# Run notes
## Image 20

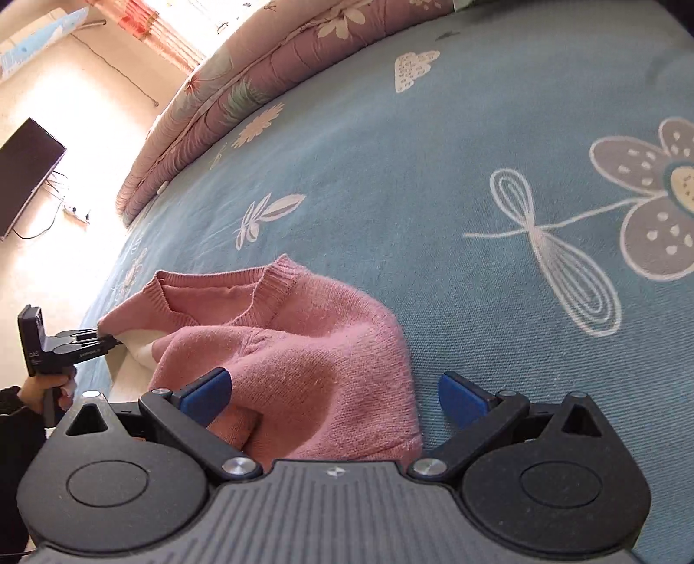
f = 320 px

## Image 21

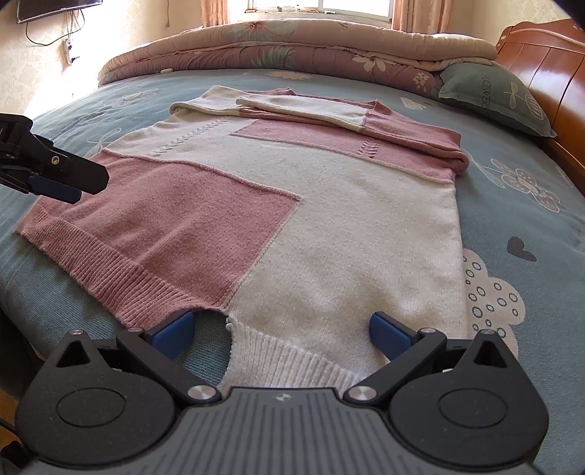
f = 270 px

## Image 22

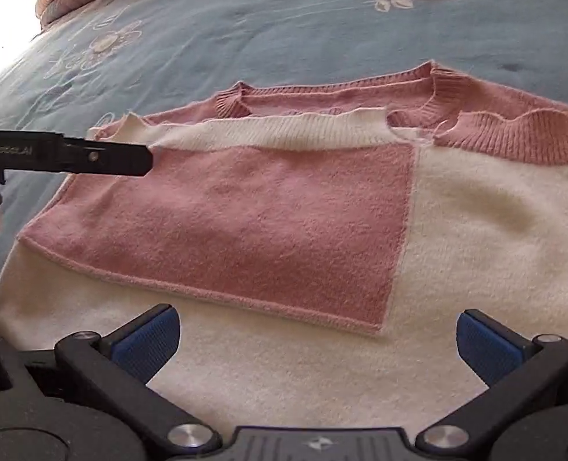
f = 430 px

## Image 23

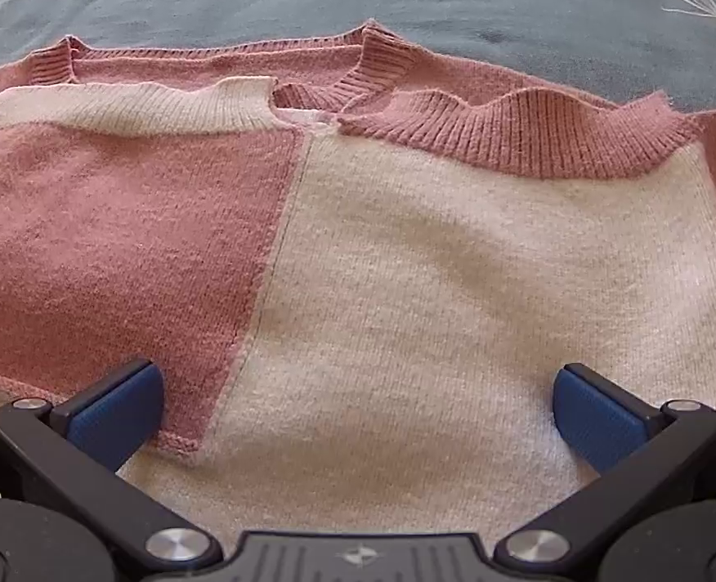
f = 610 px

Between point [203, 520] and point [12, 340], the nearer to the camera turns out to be point [203, 520].
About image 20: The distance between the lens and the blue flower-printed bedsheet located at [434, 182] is 216 mm.
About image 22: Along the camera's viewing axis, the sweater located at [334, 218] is 233 mm out.
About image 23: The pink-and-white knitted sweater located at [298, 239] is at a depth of 174 mm.
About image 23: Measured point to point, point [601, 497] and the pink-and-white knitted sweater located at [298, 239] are 124 mm apart.
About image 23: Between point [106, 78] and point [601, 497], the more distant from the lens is point [106, 78].
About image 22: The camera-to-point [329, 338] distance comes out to 201 mm.
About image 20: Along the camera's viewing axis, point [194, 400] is 95 mm out.
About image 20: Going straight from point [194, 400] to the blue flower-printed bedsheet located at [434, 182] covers 205 mm.
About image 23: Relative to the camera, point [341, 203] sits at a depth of 181 mm.
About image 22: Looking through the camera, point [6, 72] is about 928 mm away.
